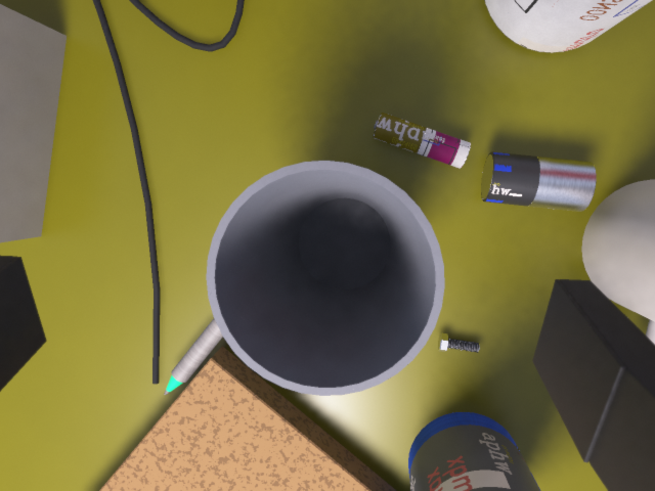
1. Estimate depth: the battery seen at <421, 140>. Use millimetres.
approx. 244 mm
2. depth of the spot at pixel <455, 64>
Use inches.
approx. 9.9 in
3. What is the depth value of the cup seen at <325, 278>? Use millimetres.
approx. 269 mm
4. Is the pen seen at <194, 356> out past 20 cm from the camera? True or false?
true
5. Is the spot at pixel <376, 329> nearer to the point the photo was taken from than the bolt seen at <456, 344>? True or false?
true
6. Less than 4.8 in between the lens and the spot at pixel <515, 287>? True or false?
false
